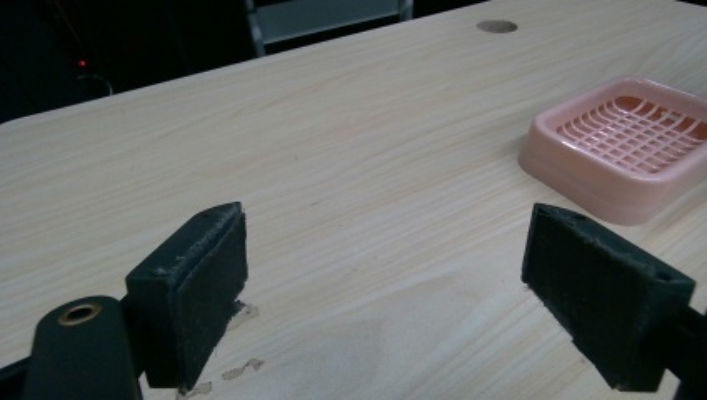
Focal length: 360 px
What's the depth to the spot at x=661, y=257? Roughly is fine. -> 8 in from the camera.
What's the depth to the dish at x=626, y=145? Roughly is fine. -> 10 in from the camera.
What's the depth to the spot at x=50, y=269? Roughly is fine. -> 8 in from the camera.
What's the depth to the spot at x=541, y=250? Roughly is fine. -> 4 in from the camera.
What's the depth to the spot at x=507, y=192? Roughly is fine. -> 9 in from the camera.
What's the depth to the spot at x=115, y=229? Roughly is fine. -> 9 in from the camera.
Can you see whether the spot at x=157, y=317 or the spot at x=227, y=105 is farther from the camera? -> Probably the spot at x=227, y=105.
